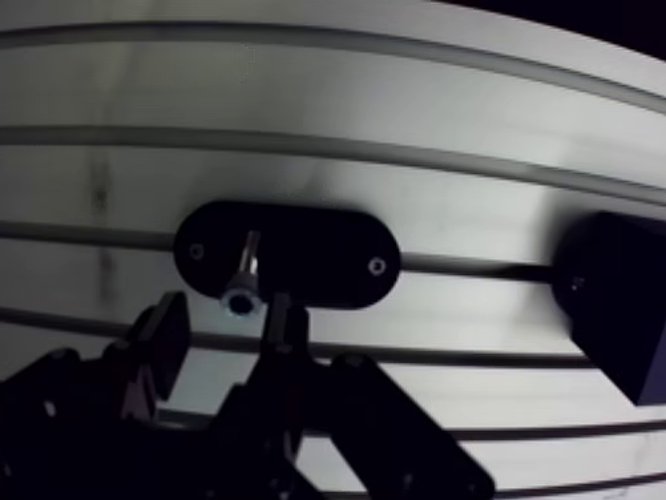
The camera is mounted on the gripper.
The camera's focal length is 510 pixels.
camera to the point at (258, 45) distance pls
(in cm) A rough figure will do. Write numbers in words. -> twenty-one centimetres
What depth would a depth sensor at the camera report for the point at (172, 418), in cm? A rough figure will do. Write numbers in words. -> twenty-six centimetres
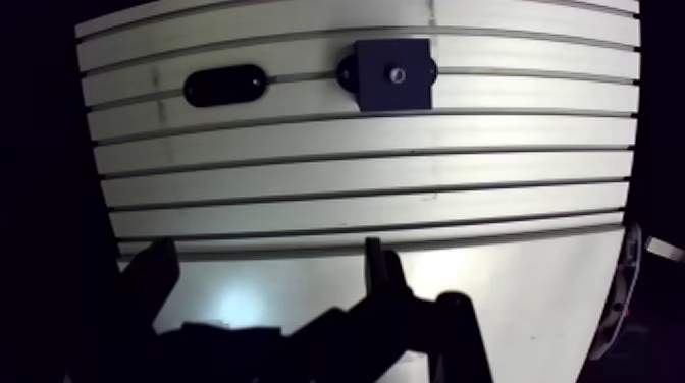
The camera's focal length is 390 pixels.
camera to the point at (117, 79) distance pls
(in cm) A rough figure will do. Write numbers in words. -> forty-four centimetres
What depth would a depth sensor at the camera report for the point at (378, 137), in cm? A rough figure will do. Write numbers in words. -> forty-seven centimetres
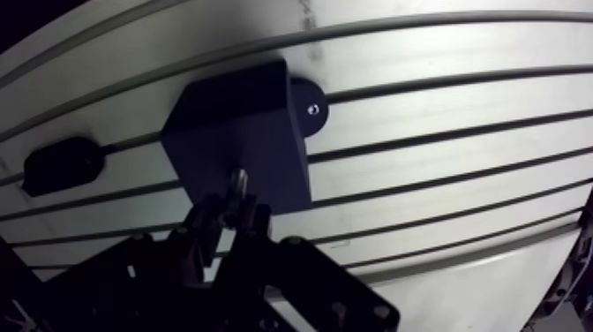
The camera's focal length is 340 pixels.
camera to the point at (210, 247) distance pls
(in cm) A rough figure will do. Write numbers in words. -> fifteen centimetres
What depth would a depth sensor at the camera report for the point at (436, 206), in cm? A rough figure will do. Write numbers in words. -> thirty-one centimetres
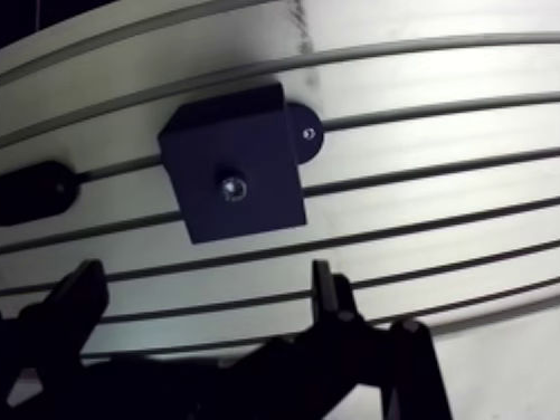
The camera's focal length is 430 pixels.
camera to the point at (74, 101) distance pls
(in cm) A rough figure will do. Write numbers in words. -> twenty-nine centimetres
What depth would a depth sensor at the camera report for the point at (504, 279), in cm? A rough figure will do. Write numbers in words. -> thirty-eight centimetres
